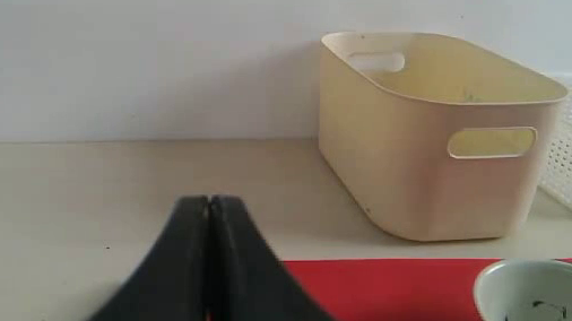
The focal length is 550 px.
The span of the cream bin from edge to edge is 24.4 cm.
The cream bin appears at a camera distance of 46.7 cm.
